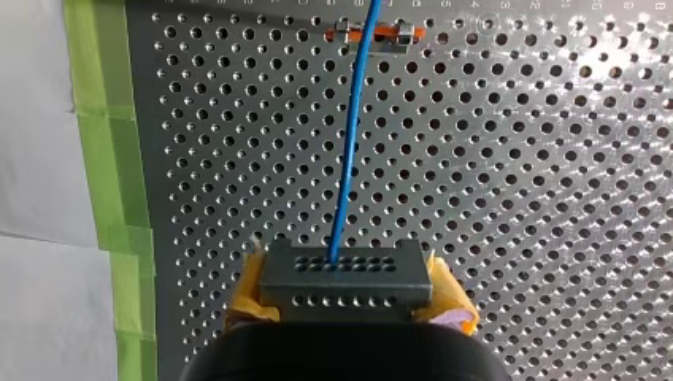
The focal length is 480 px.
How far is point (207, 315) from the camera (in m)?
0.435
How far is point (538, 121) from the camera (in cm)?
34.9
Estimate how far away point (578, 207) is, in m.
0.366
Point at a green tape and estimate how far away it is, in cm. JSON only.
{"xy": [94, 16], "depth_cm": 36.1}
